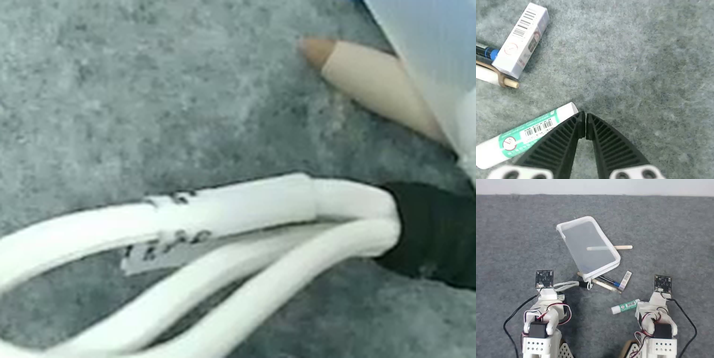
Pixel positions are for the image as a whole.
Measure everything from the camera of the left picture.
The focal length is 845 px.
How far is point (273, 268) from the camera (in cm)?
12.4
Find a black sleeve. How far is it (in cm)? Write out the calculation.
Position in the image: (463, 238)
Edge pixels: (452, 287), (463, 195)
Size in the image = sqrt((463 - 452)^2 + (287 - 195)^2) = 93 px
Physical size ≈ 1.5 cm
Depth = focal length * physical size / size in the image = 845 * 1.5 / 93 = 13.6 cm
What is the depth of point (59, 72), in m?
0.15
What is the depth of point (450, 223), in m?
0.14
